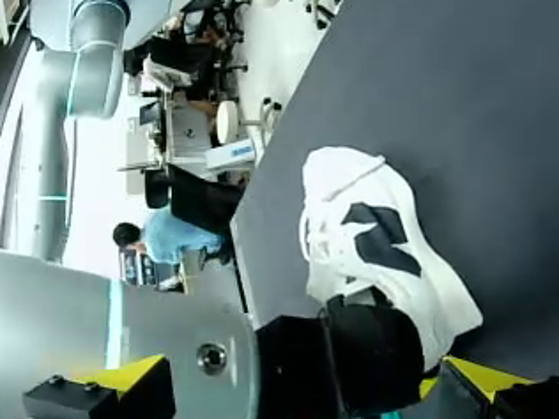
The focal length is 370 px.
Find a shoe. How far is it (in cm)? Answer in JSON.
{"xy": [363, 239], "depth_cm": 35.0}
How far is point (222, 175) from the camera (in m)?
3.56
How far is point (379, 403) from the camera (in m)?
0.19
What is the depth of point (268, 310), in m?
1.04
